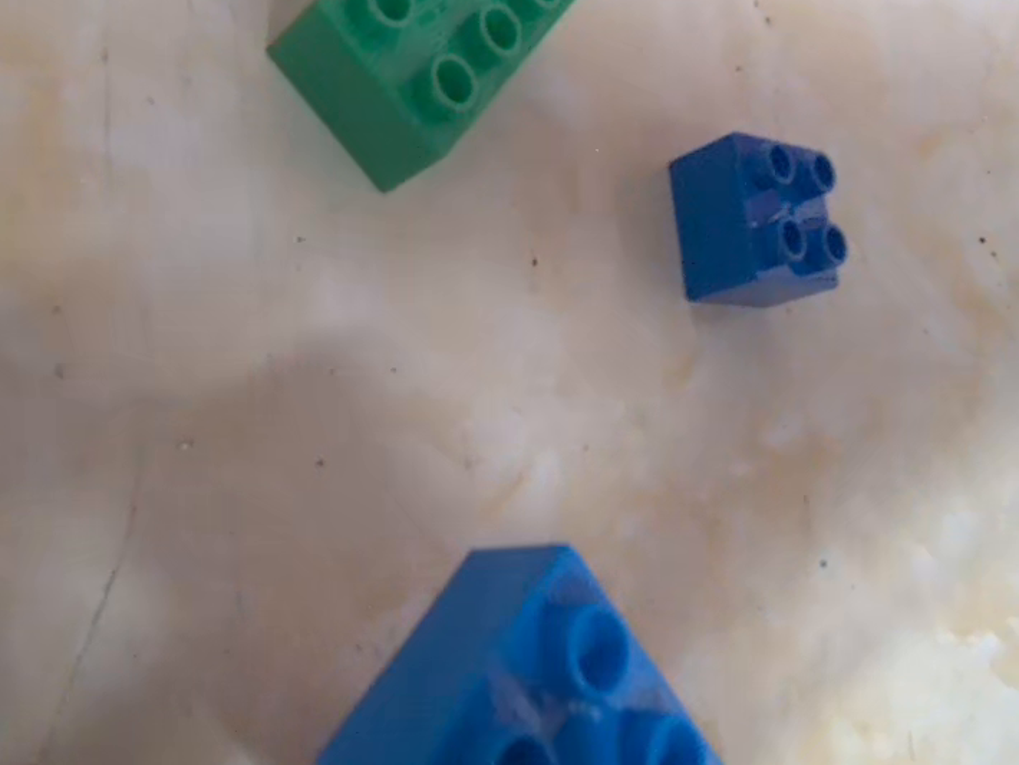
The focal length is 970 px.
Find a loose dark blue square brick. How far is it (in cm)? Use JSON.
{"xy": [761, 217], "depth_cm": 21.3}
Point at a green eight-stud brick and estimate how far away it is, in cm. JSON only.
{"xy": [434, 10], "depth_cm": 16.5}
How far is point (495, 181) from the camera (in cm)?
19.2
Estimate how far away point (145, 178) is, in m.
0.149
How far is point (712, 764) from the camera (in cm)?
11.3
